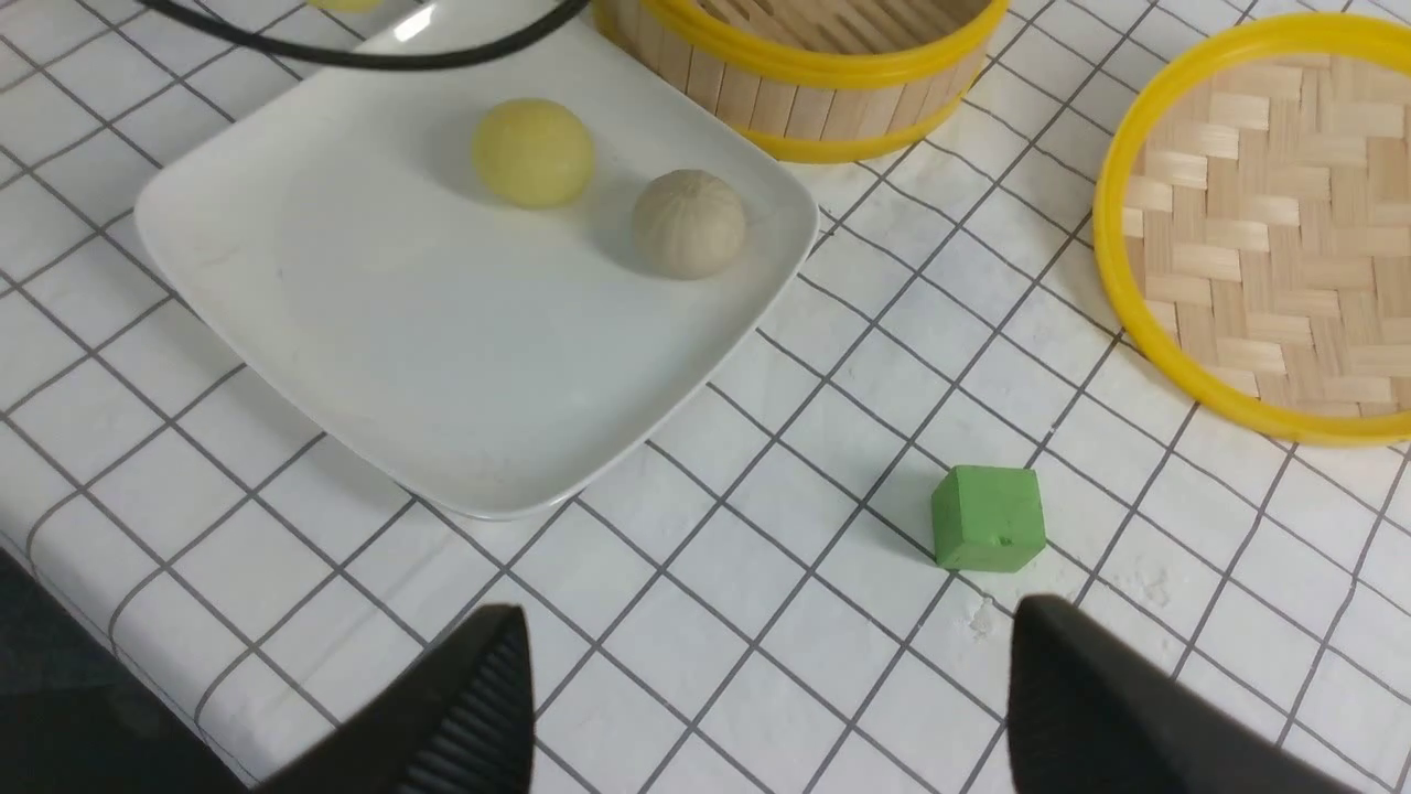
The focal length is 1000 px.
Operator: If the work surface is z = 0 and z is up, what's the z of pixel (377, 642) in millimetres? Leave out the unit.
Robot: 0
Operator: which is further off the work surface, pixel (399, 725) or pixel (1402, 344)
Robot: pixel (399, 725)
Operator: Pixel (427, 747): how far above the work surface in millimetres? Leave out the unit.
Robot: 294
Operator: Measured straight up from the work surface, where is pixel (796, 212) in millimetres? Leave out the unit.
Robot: 19
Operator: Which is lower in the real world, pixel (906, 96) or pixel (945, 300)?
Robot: pixel (945, 300)
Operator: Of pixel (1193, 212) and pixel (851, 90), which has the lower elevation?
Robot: pixel (1193, 212)
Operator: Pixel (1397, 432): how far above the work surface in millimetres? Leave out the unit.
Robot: 17
